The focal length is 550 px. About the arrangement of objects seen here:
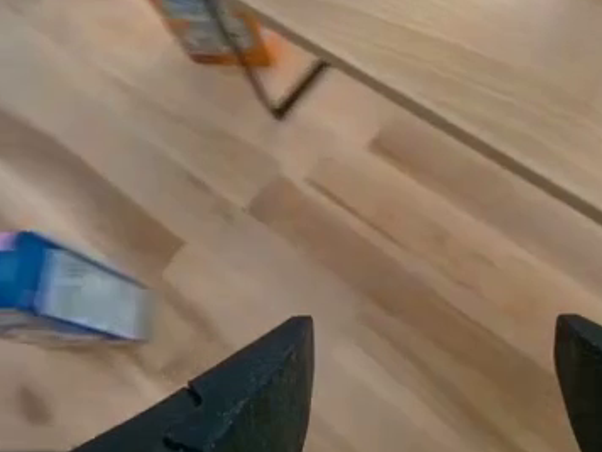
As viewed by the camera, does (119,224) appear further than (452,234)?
Yes

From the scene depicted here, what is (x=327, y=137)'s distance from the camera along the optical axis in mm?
427

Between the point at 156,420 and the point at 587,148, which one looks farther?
the point at 587,148

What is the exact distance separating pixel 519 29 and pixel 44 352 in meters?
0.383

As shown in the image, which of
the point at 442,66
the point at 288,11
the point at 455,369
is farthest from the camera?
the point at 455,369

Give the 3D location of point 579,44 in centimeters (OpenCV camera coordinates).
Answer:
(12.7, -8.3, 23.7)

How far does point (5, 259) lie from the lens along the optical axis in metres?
0.306

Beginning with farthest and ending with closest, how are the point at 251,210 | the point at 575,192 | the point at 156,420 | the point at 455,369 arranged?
the point at 251,210, the point at 455,369, the point at 575,192, the point at 156,420

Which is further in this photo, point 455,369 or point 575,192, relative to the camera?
point 455,369

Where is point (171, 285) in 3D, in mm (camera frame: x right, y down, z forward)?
(-91, 44, 417)

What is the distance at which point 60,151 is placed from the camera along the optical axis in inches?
19.22

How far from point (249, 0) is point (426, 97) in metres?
0.112

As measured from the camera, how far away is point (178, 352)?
1.303ft

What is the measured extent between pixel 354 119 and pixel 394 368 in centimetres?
19.1

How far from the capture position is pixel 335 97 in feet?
1.436

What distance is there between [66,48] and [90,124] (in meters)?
0.088

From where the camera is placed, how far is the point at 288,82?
0.454 m

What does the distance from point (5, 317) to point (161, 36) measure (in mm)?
284

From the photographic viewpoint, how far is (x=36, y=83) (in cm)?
52.2

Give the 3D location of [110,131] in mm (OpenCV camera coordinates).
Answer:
(-152, -77, 482)

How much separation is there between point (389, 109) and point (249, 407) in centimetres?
37.5

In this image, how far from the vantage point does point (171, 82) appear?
48.4 centimetres

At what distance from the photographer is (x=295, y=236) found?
1.328 feet
